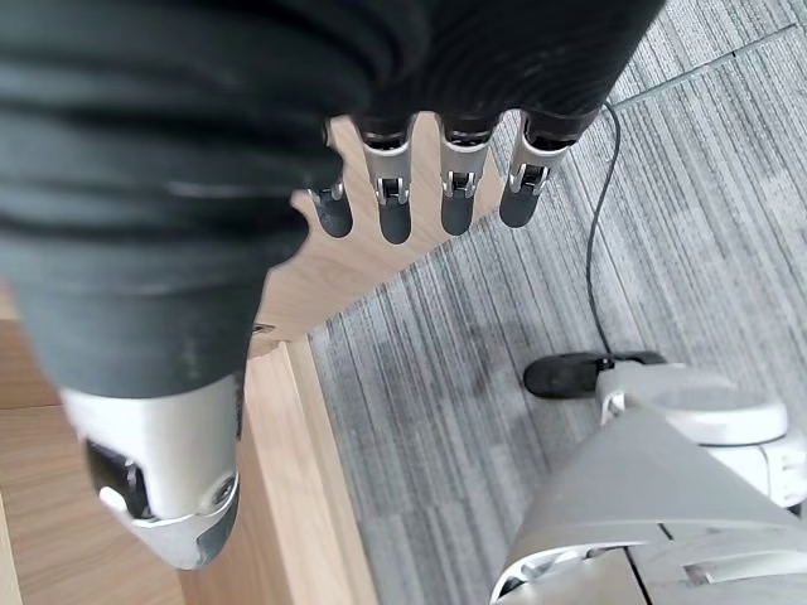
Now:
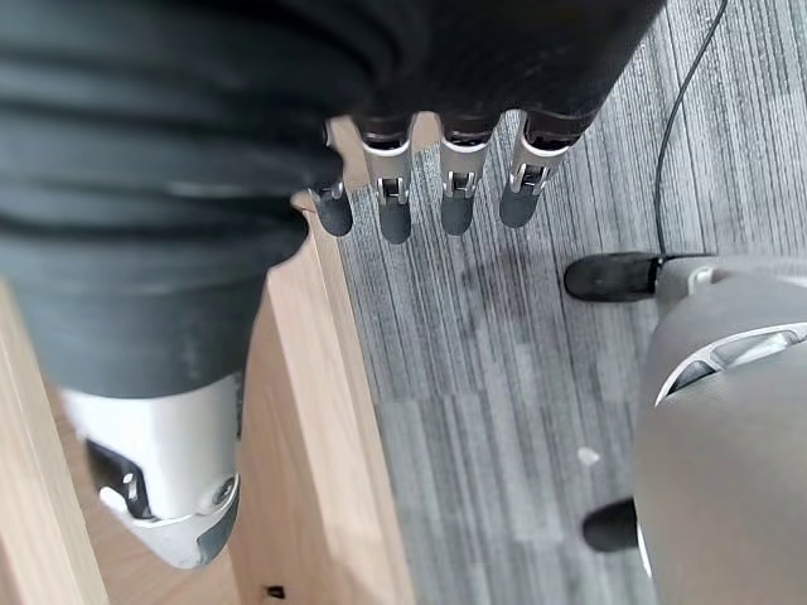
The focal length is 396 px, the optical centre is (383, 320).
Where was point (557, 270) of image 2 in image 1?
[517, 373]
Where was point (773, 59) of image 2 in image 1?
[669, 184]
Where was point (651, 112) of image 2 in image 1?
[574, 236]
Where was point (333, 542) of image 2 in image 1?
out of view
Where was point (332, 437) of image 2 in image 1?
[314, 564]
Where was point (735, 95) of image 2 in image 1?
[642, 215]
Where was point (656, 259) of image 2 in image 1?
[601, 359]
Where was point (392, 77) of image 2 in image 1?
on the gripper
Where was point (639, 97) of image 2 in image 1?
[561, 223]
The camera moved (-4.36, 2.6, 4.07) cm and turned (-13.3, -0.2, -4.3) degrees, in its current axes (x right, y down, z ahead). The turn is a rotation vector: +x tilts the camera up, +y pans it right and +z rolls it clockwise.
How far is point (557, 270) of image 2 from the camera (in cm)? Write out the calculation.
Match in image 1: (517, 373)
Lens distortion: small
Without the rotation = (517, 373) rotated by (13.3, 0.2, 4.3) degrees = (517, 291)
Disparity in x = 517 - 557 = -40 px
Pixels from centre = 517 - 383 = 134 px
Depth = (focal length * move right - pixels from centre * move ahead) / disparity = (396 * (-4.36) - 134 * 4.07) / (-40) = (-1726.56 - 545.38) / (-40) = -2271.94 / (-40) = 56.8 cm
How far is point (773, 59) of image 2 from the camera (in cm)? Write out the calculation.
Match in image 1: (669, 184)
Lens distortion: too large to triangulate
Depth ~ 45.2 cm
